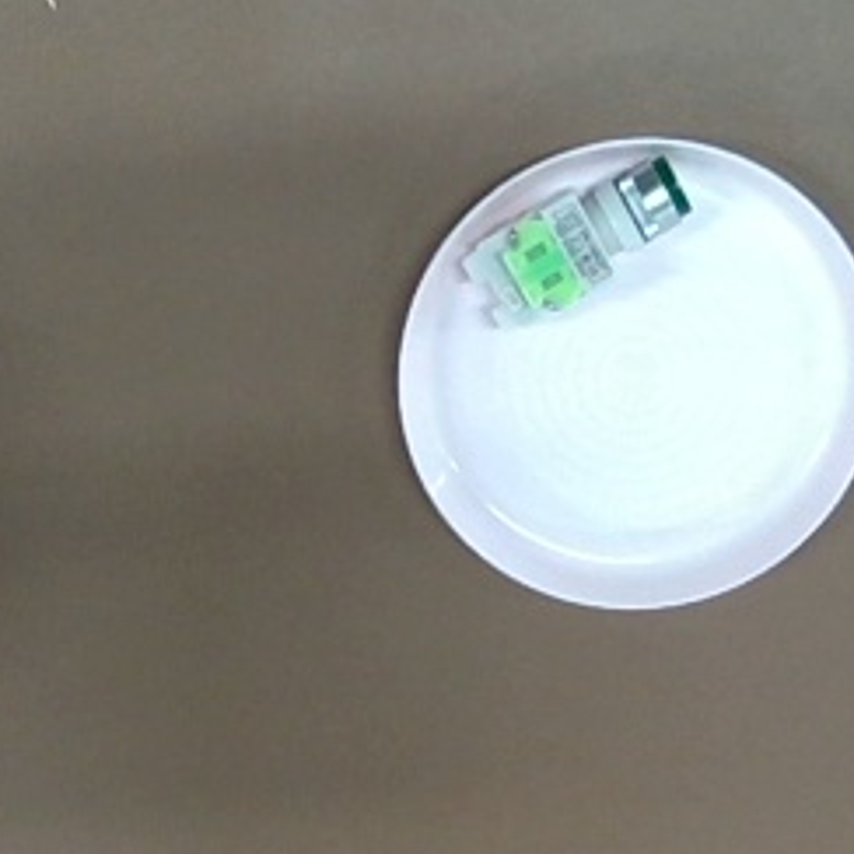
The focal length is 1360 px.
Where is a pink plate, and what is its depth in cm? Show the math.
Pixel: (635, 376)
Opposite edges: (469, 545), (810, 204)
Apparent size = sqrt((810 - 469)^2 + (545 - 204)^2) = 482 px
Physical size: about 18.5 cm
Depth = focal length * physical size / apparent size = 1360 * 18.5 / 482 = 52.2 cm
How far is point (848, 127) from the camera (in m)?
0.499
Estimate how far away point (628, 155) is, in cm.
49.8
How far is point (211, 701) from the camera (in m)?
0.606
